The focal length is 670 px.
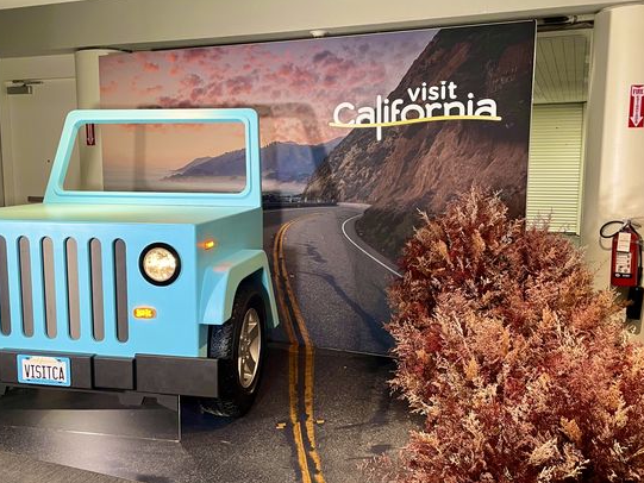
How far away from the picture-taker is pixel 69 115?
4702 millimetres

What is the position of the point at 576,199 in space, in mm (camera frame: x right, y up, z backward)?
(4667, 771, -12640)

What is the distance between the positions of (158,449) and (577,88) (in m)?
10.1

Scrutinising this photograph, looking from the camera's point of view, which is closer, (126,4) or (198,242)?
(198,242)

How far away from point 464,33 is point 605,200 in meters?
1.55

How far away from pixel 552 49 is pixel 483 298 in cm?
559

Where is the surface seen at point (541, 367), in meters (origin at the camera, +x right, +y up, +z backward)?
(0.89, -0.51, -2.79)

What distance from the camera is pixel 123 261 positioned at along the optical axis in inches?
131

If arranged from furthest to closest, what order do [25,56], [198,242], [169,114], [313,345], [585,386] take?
1. [25,56]
2. [313,345]
3. [169,114]
4. [198,242]
5. [585,386]

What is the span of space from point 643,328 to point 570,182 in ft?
26.6

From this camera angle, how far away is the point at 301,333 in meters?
5.56

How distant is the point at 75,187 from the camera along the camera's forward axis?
669 centimetres

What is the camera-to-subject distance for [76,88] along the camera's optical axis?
644 cm

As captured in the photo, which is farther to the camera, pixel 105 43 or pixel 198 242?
pixel 105 43

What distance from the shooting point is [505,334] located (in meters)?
2.92

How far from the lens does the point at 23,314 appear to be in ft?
11.1

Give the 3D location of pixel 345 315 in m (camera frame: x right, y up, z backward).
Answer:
(0.19, -0.60, -5.44)

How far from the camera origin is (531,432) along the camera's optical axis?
8.36 feet

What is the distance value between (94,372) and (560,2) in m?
3.81

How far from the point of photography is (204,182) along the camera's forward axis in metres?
5.78

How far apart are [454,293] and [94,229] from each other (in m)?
1.91

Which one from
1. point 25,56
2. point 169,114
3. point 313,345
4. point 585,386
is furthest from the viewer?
point 25,56

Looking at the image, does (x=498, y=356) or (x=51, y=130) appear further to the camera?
(x=51, y=130)
